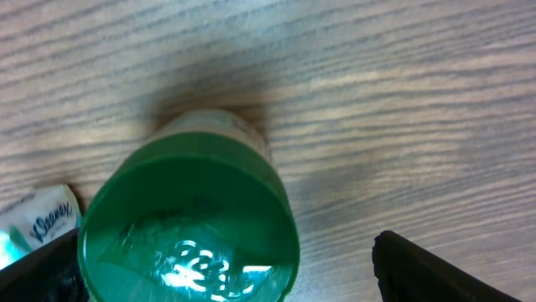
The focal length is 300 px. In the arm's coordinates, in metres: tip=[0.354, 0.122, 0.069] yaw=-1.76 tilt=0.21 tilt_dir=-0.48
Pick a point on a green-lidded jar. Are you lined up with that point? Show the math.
Green-lidded jar: at (188, 238)
Spot straight below the gripper: (241, 245)
Error right in the picture ≈ -0.014 m
Error up in the picture ≈ 0.013 m
Picture right, in the arm's axes = (cos(yaw), sin(yaw)) = (cos(-1.76), sin(-1.76)) = (-0.188, -0.982)
Picture up, in the arm's axes = (-sin(yaw), cos(yaw)) = (0.982, -0.188)
Move = error right × picture right + error up × picture up = -0.014 × (-0.188, -0.982) + 0.013 × (0.982, -0.188) = (0.015, 0.011) m
Goal = tip + move = (0.354, 0.122) + (0.015, 0.011) = (0.369, 0.133) m
Length of the move = √(0.015² + 0.011²) = 0.019 m
Lined up (within 0.02 m)? 0.019 < 0.02, so yes
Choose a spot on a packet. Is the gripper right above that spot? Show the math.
Packet: at (22, 227)
Spot straight below the gripper: (241, 245)
Error right in the picture ≈ -0.092 m
Error up in the picture ≈ -0.012 m (measured parallel to the ground, though from here the point appears above the landing spot)
Picture right, in the arm's axes = (cos(yaw), sin(yaw)) = (cos(-1.76), sin(-1.76)) = (-0.188, -0.982)
Picture up, in the arm's axes = (-sin(yaw), cos(yaw)) = (0.982, -0.188)
Move = error right × picture right + error up × picture up = -0.092 × (-0.188, -0.982) + (-0.012) × (0.982, -0.188) = (0.006, 0.093) m
Goal = tip + move = (0.354, 0.122) + (0.006, 0.093) = (0.360, 0.215) m
Length of the move = √(0.006² + 0.093²) = 0.093 m
Lined up (within 0.02 m)? 0.093 ≥ 0.02, so no
